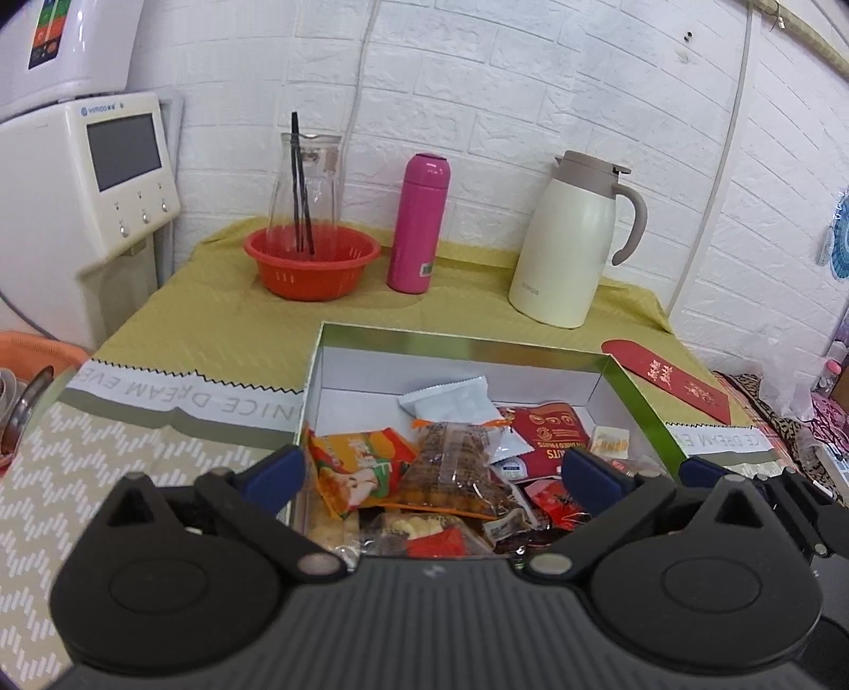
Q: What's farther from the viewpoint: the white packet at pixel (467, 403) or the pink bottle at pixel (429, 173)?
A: pink bottle
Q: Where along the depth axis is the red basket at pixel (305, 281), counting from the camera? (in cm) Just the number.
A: 45.9
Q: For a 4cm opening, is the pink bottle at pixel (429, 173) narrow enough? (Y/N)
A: N
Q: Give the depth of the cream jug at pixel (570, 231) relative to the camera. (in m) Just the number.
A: 0.519
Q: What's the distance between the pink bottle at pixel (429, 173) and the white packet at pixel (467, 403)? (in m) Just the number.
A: 0.326
